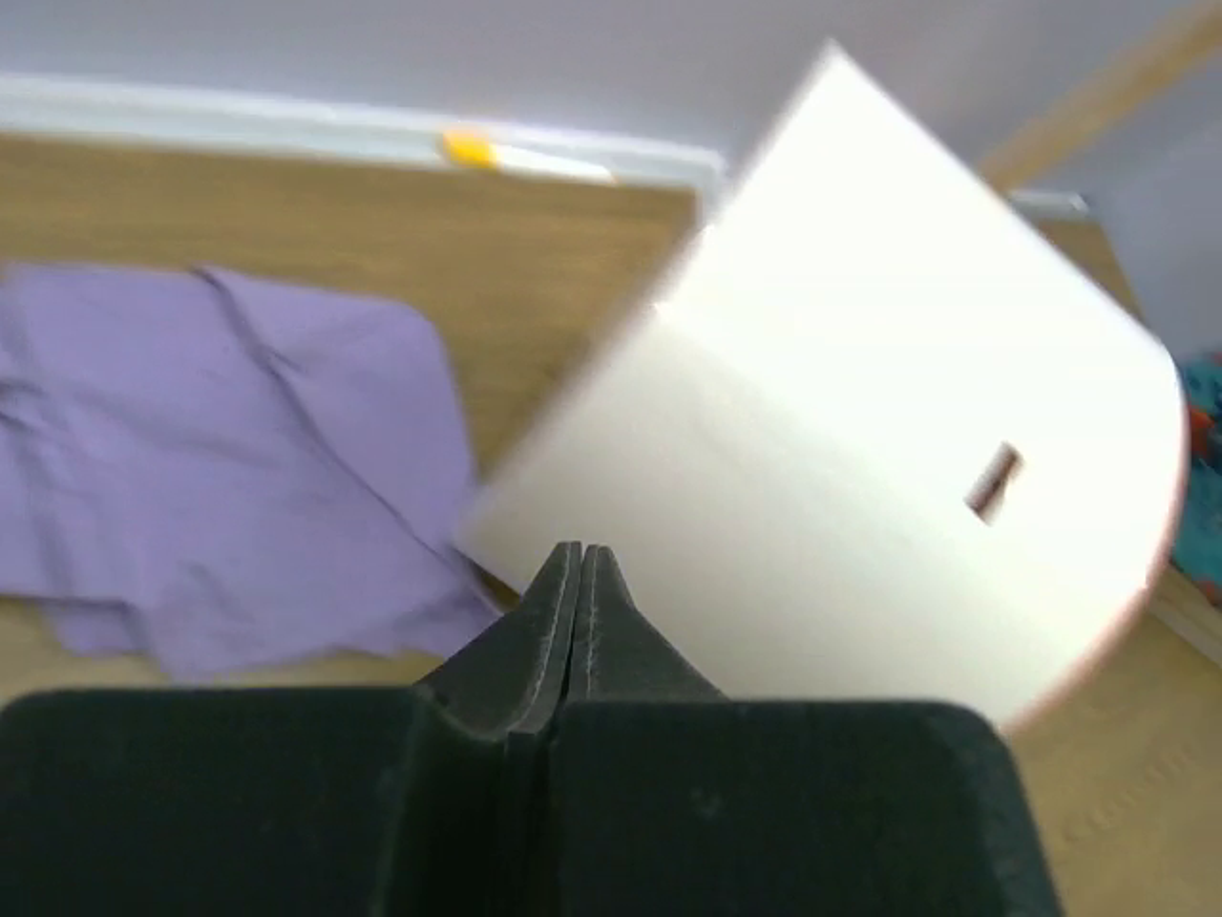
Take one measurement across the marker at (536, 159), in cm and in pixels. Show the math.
Physical span ≈ 11.9 cm
Endpoints: (442, 145), (610, 171)
Span in pixels = √((610 − 442)² + (171 − 145)²) = 170 px
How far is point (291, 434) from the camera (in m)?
0.326
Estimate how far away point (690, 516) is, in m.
0.221
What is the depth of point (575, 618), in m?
0.104
